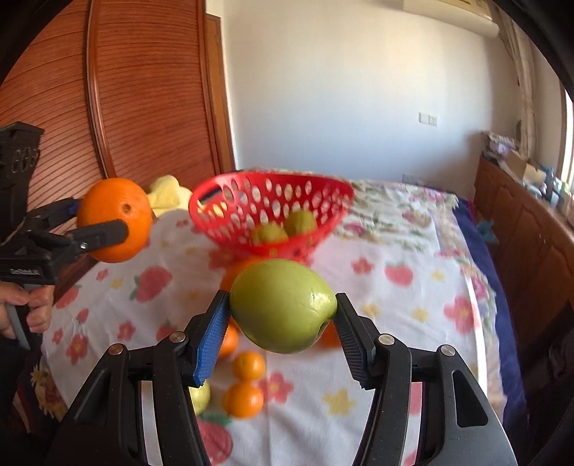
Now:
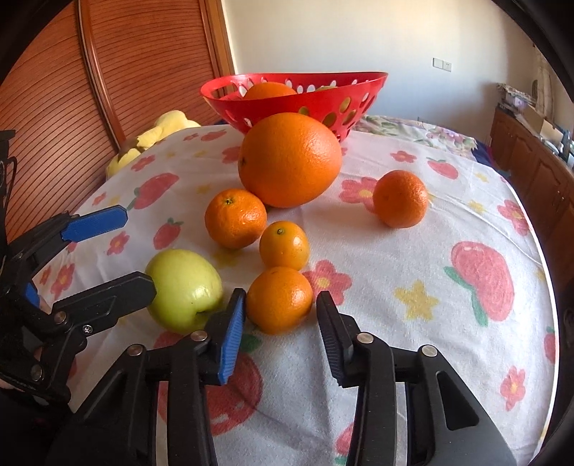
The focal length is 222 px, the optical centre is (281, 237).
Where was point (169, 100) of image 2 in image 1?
[165, 159]
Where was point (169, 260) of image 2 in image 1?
hidden
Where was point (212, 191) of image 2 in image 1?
[199, 299]
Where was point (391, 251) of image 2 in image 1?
[327, 366]
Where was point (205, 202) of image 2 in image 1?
[194, 310]
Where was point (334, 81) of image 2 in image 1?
[309, 183]
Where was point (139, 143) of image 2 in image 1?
hidden
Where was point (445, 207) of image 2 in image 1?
[387, 321]
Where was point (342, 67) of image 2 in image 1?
[332, 126]
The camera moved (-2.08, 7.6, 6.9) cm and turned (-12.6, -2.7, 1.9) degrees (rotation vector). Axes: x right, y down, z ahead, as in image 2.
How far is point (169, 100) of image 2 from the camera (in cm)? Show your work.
Match in image 1: (165, 159)
Lens distortion: too large to triangulate
Depth ≈ 77.7 cm
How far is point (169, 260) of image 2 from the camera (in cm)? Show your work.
Match in image 1: hidden, so can't triangulate
Depth ≈ 10.9 cm
